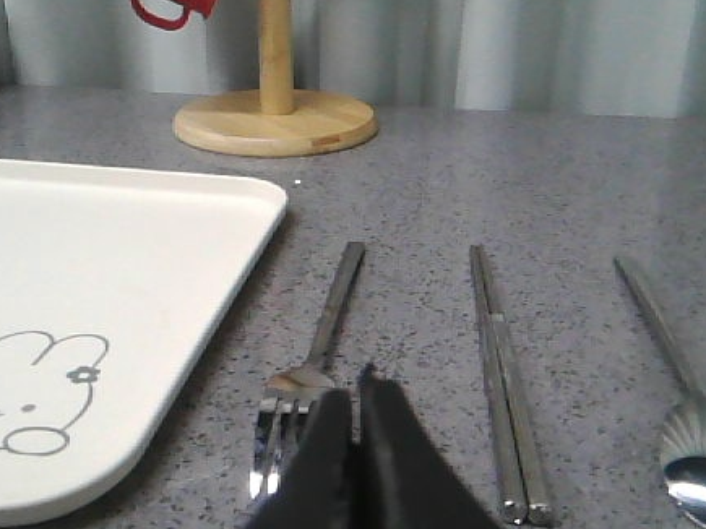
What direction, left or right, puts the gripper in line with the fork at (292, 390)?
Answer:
left
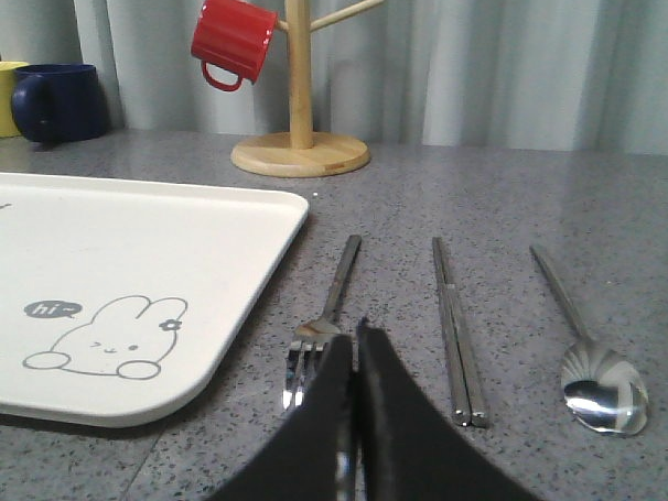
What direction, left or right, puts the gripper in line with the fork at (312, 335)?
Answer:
left
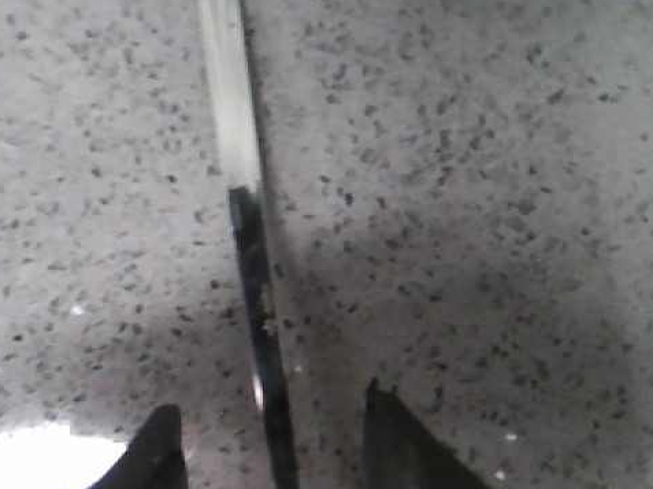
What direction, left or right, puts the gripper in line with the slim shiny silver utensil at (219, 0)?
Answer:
left
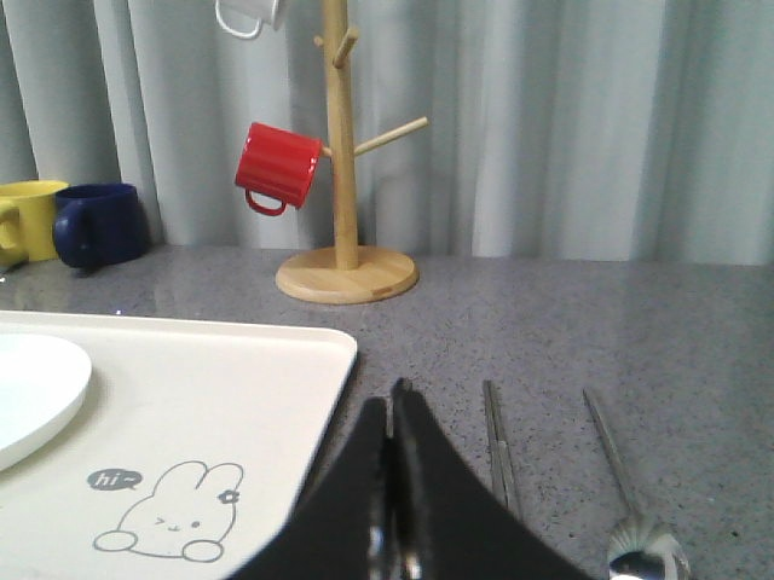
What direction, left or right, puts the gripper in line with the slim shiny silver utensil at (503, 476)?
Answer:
right
